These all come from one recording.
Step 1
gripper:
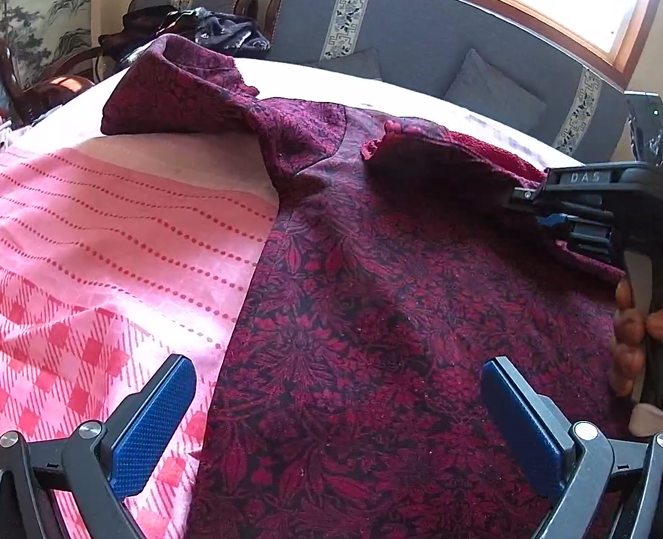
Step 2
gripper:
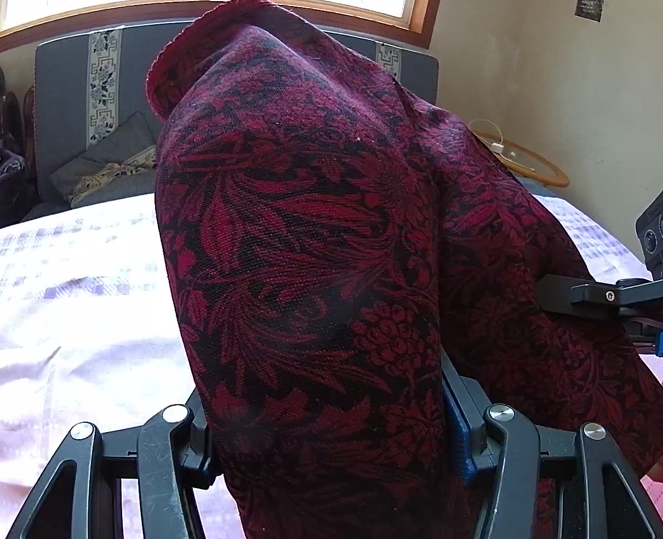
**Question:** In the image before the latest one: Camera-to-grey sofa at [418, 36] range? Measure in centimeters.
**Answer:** 100.3

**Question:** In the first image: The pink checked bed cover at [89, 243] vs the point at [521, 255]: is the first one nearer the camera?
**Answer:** yes

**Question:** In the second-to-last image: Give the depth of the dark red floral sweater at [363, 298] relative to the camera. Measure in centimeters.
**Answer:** 17.1

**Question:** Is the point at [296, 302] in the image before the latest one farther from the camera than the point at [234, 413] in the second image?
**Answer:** yes

